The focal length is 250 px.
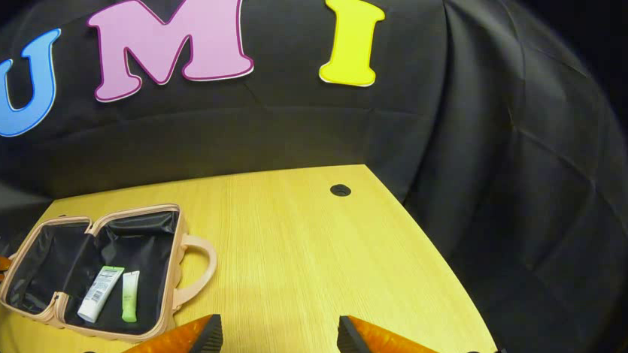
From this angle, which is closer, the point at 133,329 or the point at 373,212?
the point at 133,329

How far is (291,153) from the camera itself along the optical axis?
2.175ft

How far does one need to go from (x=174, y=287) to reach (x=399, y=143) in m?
0.745

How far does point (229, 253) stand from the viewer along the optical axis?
0.418m

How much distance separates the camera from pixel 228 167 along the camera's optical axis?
0.630 m

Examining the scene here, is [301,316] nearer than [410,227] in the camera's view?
Yes

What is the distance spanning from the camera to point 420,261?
43.0cm

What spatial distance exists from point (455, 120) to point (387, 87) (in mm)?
267

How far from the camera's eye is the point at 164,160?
0.547 m

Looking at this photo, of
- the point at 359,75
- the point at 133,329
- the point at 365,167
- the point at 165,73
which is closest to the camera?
the point at 133,329

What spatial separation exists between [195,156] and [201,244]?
11.70 inches

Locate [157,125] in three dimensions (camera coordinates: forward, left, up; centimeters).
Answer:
(47.9, 36.0, 15.5)

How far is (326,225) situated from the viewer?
20.27 inches

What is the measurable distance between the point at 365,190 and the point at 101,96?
2.366 ft

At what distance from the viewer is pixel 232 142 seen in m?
0.585

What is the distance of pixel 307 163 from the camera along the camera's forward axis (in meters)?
0.704

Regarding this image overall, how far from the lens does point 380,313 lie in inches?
12.70

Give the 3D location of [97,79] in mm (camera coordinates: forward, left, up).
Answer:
(333, 451, 284)

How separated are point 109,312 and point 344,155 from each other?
2.391 ft

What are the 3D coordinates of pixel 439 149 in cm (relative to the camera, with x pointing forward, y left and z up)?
(75.0, -43.2, 12.0)

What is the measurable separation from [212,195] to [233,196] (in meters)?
0.058

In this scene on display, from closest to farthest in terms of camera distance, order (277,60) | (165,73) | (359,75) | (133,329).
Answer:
(133,329)
(165,73)
(277,60)
(359,75)
